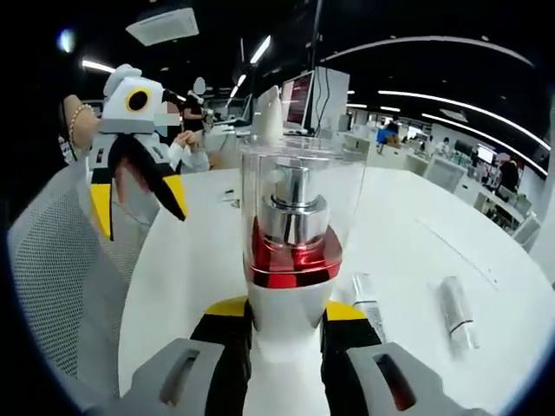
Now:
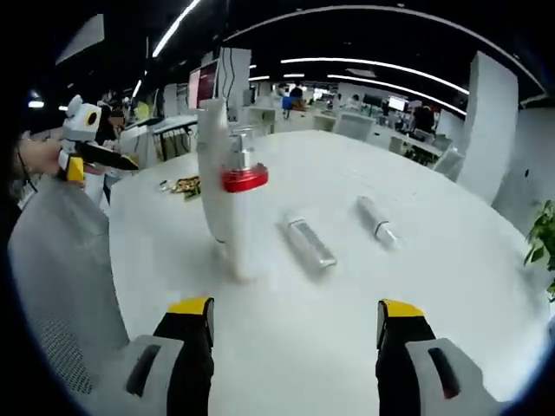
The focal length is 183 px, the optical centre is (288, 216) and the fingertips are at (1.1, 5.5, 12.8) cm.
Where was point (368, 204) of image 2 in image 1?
[456, 292]
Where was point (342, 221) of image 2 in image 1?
[418, 304]
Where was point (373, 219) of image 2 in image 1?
[456, 313]
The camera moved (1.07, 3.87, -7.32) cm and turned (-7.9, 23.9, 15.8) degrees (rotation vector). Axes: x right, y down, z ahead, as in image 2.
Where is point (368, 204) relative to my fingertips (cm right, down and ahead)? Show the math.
In image 1: (456, 292)
Lens distortion: too large to triangulate
Estimated depth ~ 31.5 cm
Right of the camera ~ 14.7 cm
Down from the camera ~ -2.2 cm
Offset = (right, down, depth) - fingertips = (14.7, -2.2, 31.5) - (1.1, 5.5, 12.8) = (13.6, -7.7, 18.7) cm
Between the fingers? no
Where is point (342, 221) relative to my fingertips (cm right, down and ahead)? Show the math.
In image 1: (418, 304)
Lens distortion: too large to triangulate
Estimated depth ~ 31.7 cm
Right of the camera ~ 9.6 cm
Down from the camera ~ 0.9 cm
Offset = (right, down, depth) - fingertips = (9.6, 0.9, 31.7) - (1.1, 5.5, 12.8) = (8.5, -4.6, 18.9) cm
Between the fingers? no
